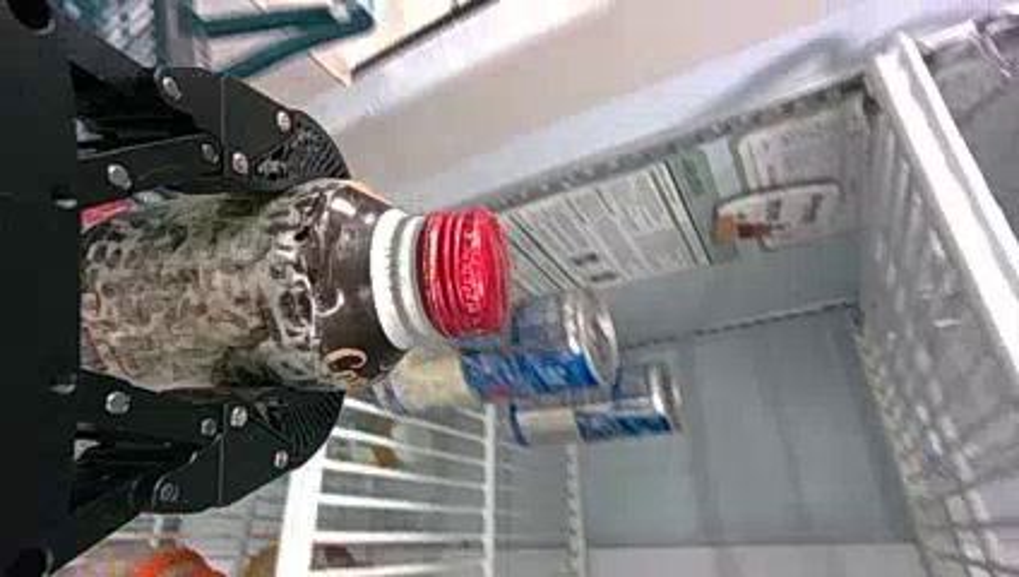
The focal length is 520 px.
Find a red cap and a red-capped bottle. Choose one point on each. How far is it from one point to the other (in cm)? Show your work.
Red cap: at (462, 246), depth ~ 12.5 cm
Red-capped bottle: at (284, 289), depth ~ 12.3 cm
Gap in the image plane ~ 4.3 cm
Depth gap = 12.5 - 12.3 = 0.2 cm
Distance = sqrt(gap in the image plane**2 + depth gap**2) = sqrt(4.3**2 + 0.2**2) = 4.3 cm
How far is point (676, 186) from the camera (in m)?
0.31
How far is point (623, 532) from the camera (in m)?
0.50
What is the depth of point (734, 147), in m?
0.28
